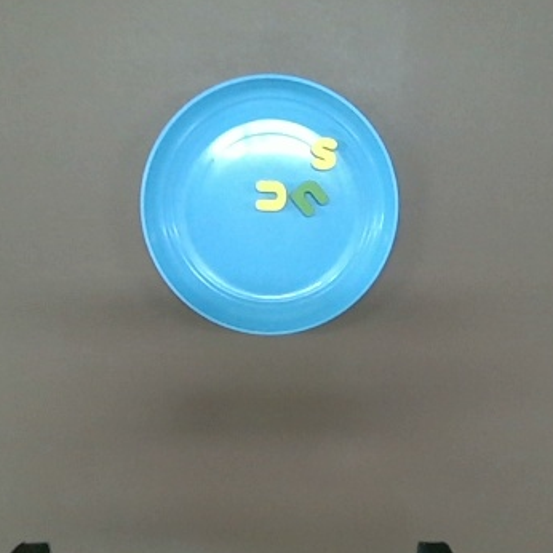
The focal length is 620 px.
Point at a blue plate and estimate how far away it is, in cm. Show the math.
Location: (272, 186)
Edge pixels: (269, 75), (269, 333)
Apparent size = 333 − 75 = 258 px
Real size ≈ 19.6 cm
Depth = focal length × real size / apparent size = 620 × 19.6 / 258 = 47.1 cm
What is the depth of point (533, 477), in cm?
55.1
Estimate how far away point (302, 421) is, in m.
0.538
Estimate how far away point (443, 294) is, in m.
0.513
